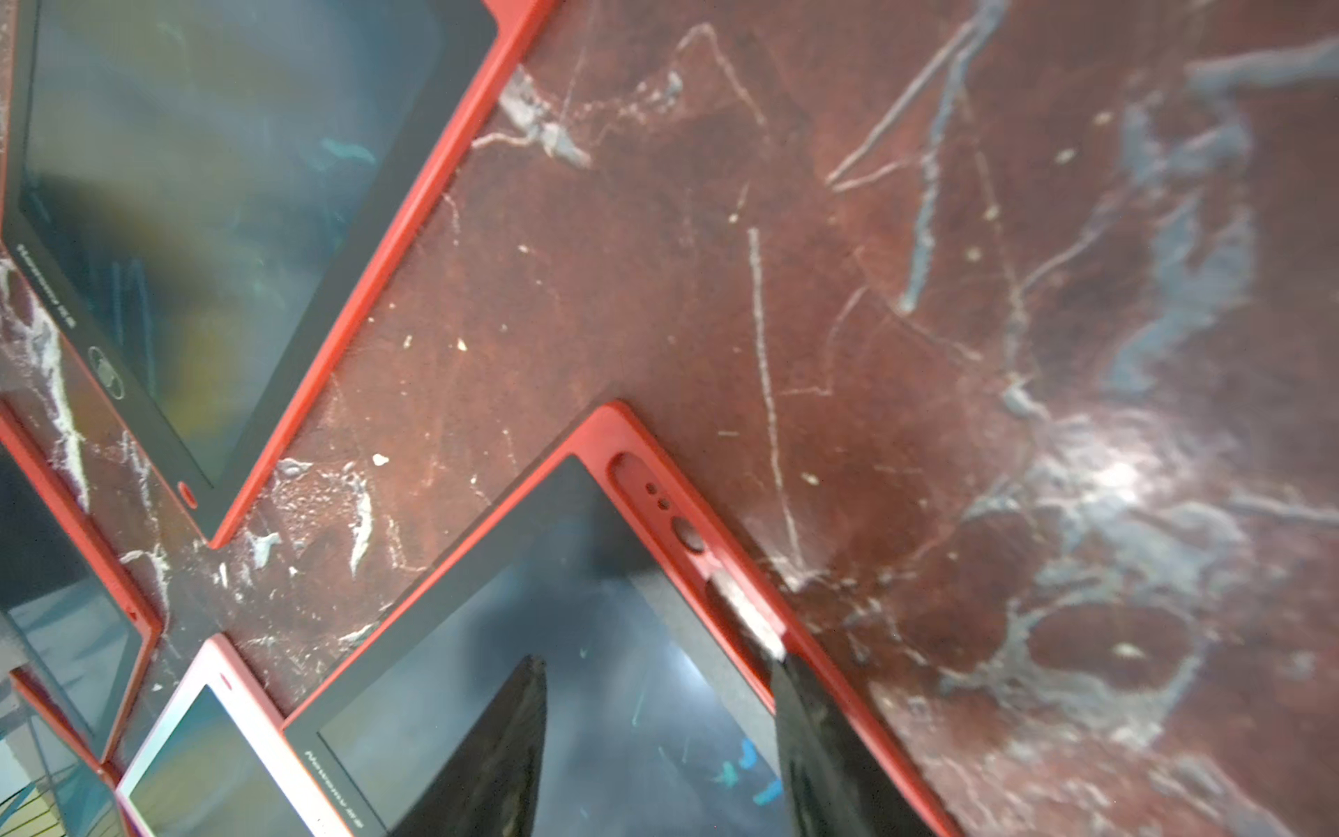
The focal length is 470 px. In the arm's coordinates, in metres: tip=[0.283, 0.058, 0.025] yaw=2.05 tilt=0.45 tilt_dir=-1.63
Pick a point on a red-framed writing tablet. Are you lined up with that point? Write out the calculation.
Red-framed writing tablet: at (580, 653)
Where the gripper would land: (681, 640)
Error right in the image ≈ -0.027 m
Error up in the image ≈ -0.012 m
Image right, in the arm's axes = (cos(yaw), sin(yaw)) = (cos(2.05), sin(2.05)) = (-0.461, 0.887)
Image up, in the arm's axes = (-sin(yaw), cos(yaw)) = (-0.887, -0.461)
Move = error right × image right + error up × image up = -0.027 × (-0.461, 0.887) + (-0.012) × (-0.887, -0.461) = (0.023, -0.018) m
Target = tip + move = (0.283, 0.058) + (0.023, -0.018) = (0.306, 0.040) m
Distance to move = √(0.023² + (-0.018)²) = 0.029 m
Lined up (within 0.02 m)? 0.029 ≥ 0.02, so no
